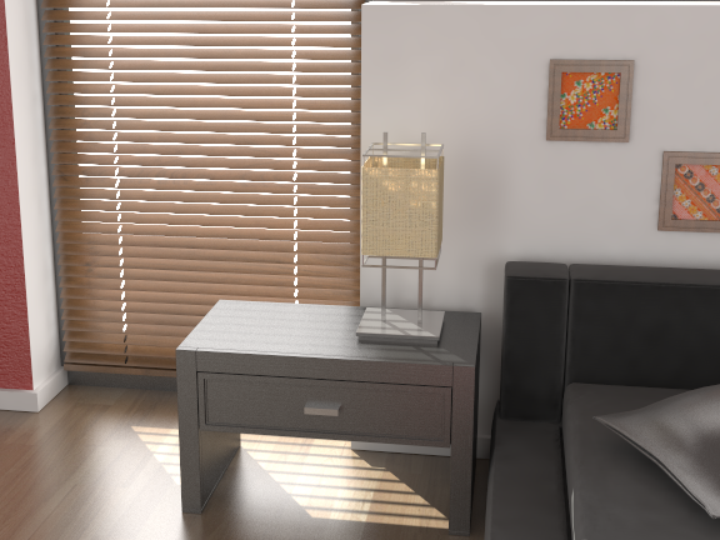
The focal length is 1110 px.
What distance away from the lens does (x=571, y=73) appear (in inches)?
108

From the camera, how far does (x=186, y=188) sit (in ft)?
10.6

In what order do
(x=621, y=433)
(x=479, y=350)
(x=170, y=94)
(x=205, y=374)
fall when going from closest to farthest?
(x=621, y=433), (x=205, y=374), (x=479, y=350), (x=170, y=94)

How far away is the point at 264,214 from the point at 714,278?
126cm

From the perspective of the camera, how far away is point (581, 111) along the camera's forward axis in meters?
2.76

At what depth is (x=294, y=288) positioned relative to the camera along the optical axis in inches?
130

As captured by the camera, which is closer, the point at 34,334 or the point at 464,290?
the point at 464,290

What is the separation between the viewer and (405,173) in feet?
8.38

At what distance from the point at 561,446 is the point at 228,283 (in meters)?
1.12

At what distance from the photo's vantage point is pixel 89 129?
3.23 m

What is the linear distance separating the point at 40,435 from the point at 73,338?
0.39 metres

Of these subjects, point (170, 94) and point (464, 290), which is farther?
point (170, 94)

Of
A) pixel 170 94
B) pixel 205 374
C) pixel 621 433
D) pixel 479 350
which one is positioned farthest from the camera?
pixel 170 94

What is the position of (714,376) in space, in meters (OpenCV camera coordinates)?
(0.85, 0.26, 2.70)

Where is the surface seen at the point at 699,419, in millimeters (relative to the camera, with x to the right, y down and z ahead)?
(666, 293, 2214)

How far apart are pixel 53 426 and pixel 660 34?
6.48 feet

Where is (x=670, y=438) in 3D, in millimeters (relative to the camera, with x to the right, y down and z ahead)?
(613, 332, 2223)

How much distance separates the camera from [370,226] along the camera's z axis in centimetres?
260

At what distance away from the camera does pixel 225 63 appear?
3.14 m

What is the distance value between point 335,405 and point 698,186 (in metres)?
1.05

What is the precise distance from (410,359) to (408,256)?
242 mm

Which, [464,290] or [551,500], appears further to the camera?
[464,290]

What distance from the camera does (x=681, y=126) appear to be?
108 inches
